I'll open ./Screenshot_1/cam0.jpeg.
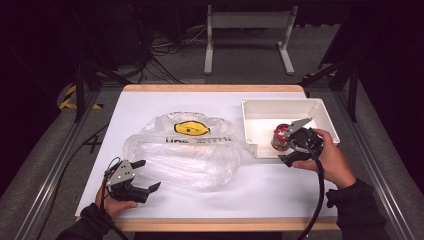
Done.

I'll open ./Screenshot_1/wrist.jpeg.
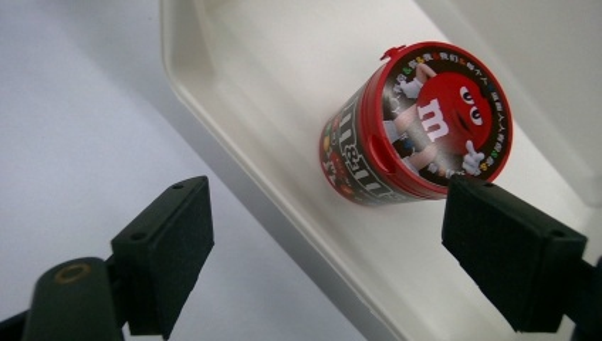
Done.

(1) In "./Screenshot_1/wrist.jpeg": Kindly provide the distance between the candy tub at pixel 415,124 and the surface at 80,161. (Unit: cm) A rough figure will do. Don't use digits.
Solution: Sixteen centimetres.
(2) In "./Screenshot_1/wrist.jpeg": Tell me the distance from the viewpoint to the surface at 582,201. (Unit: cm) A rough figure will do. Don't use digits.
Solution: Twenty-four centimetres.
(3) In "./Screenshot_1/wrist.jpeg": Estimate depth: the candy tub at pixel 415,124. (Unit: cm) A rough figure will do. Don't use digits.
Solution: Twelve centimetres.
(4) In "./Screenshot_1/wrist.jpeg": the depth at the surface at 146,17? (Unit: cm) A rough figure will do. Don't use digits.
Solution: Seventeen centimetres.
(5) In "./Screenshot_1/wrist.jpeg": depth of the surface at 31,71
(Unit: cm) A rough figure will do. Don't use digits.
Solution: Sixteen centimetres.
